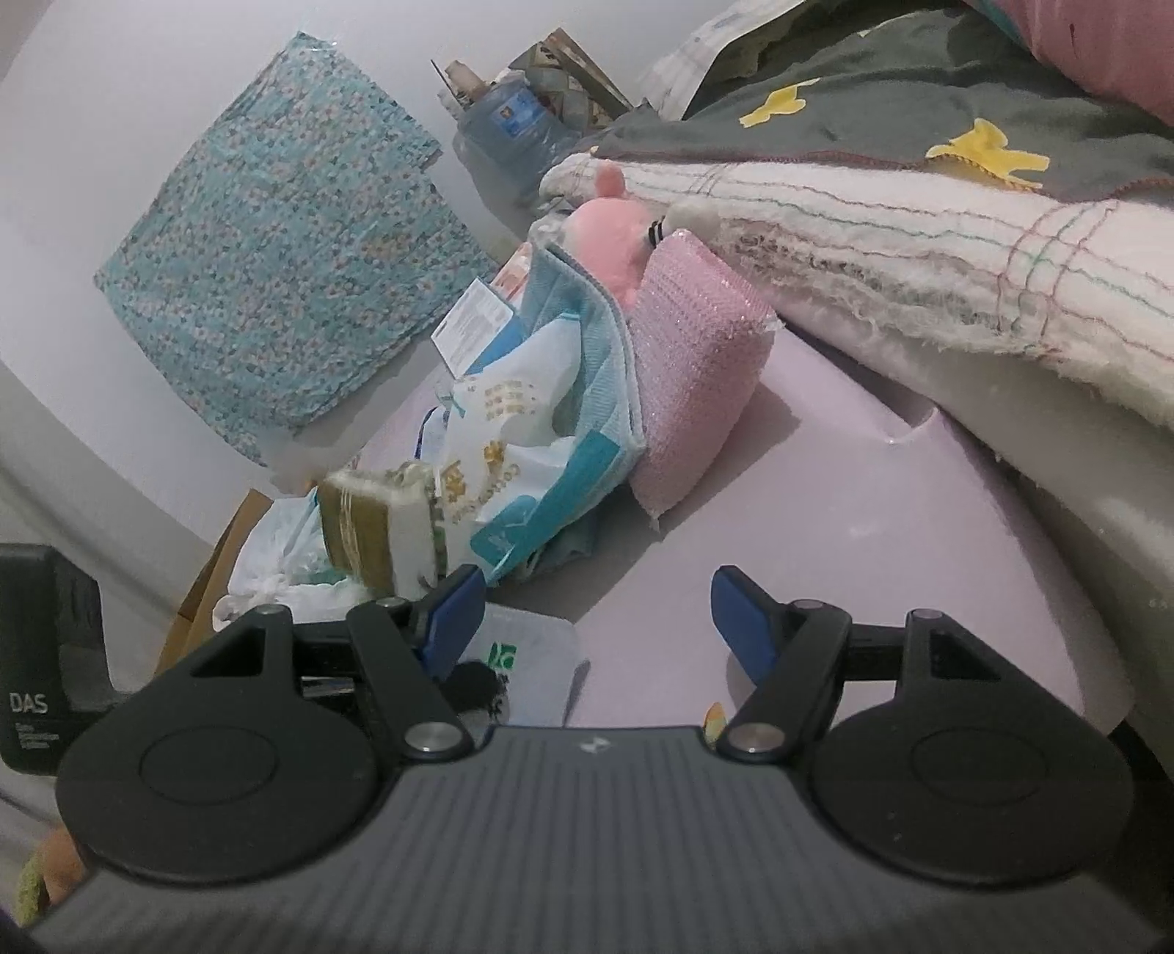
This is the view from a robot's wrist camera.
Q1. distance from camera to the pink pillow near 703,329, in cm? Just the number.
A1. 19

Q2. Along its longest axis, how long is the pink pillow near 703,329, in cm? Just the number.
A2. 10

